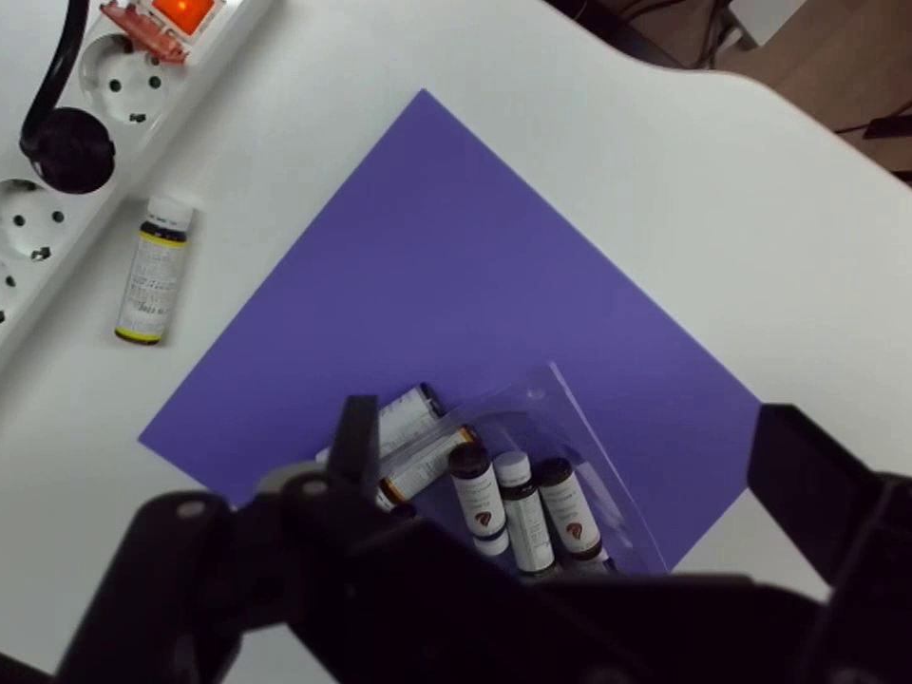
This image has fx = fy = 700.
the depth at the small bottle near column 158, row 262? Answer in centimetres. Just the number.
36.6
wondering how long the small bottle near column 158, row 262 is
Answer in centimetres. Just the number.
7.9
